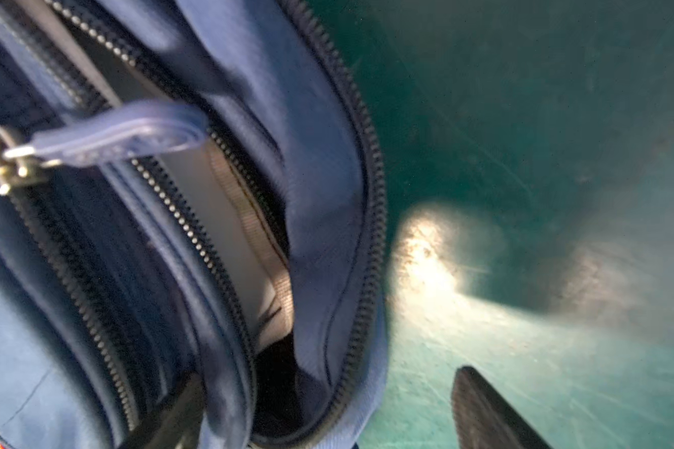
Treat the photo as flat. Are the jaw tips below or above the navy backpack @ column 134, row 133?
below

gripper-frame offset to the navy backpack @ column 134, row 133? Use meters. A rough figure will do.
0.04 to the left / 0.07 up / 0.01 forward

